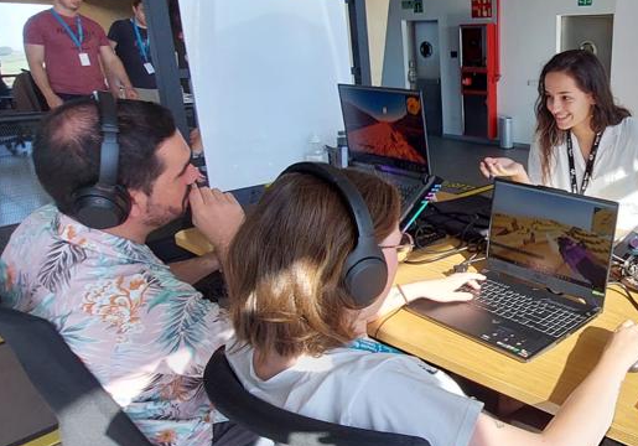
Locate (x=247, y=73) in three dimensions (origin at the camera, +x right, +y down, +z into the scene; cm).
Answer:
(-33, -69, 252)

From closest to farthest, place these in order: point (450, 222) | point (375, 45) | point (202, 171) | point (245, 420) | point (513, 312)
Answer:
point (245, 420) → point (513, 312) → point (450, 222) → point (202, 171) → point (375, 45)

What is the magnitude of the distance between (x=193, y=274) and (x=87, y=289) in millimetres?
676

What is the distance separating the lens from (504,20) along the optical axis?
7.46 metres

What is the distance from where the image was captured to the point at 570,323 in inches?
49.4

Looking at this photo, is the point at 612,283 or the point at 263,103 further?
the point at 263,103

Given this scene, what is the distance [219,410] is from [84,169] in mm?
663

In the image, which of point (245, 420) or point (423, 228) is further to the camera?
point (423, 228)

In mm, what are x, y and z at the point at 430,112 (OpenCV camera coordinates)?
(1874, -1863, 9100)

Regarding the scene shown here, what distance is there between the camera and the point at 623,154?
2.06 m

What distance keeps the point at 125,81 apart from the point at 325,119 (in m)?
2.05

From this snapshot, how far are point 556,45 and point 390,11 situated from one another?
2998 mm

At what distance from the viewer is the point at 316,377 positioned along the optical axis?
797 millimetres

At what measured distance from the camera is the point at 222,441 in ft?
4.34

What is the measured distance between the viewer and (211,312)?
1.15 metres

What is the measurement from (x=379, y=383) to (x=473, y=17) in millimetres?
7998

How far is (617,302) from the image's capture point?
4.46 ft

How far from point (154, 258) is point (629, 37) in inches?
128

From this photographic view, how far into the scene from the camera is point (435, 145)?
8.42 meters

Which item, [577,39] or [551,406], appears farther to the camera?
[577,39]

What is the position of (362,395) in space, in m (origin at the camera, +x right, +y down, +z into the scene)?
(0.06, 0.24, 0.76)

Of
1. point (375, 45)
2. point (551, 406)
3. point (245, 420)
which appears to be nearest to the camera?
point (245, 420)

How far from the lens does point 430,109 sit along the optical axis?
9.10m
